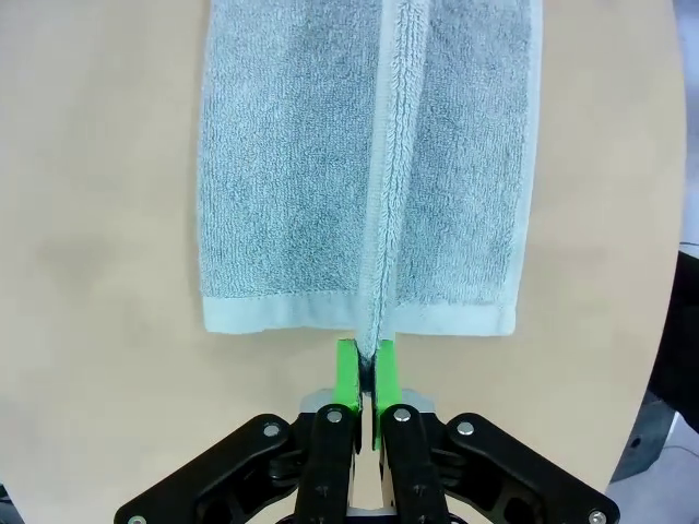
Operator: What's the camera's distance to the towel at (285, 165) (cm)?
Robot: 19 centimetres
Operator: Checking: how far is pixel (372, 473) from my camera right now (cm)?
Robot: 24 centimetres
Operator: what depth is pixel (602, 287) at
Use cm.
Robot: 21 centimetres
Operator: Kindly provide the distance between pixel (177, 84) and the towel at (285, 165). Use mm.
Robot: 78 millimetres
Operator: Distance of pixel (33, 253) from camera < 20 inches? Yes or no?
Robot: yes
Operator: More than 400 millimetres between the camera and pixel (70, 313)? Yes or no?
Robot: no
